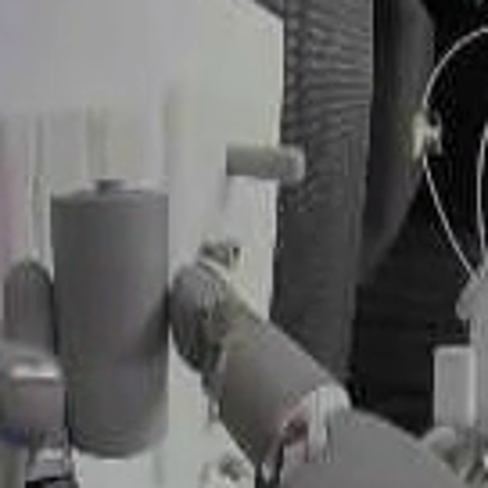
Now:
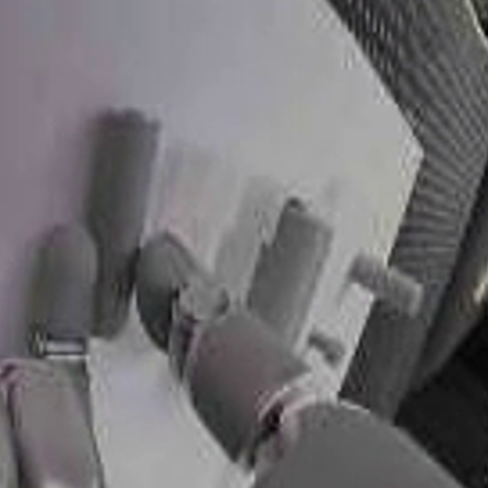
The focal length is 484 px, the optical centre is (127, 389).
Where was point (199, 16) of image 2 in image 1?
out of view
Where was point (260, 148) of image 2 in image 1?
[66, 88]
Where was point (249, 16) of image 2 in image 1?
out of view
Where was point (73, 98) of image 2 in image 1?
out of view
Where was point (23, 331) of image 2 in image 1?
out of view
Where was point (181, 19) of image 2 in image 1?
out of view
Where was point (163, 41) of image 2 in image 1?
out of view
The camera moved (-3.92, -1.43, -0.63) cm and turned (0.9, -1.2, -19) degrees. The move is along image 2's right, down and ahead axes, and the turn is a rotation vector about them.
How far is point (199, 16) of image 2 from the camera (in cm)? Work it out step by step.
Same point in image 1: out of view, so can't triangulate
Depth by eye: about 12.6 cm
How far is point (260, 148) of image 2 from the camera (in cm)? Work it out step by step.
Same point in image 1: (66, 88)
Lens distortion: too large to triangulate
Depth by eye: about 17.0 cm
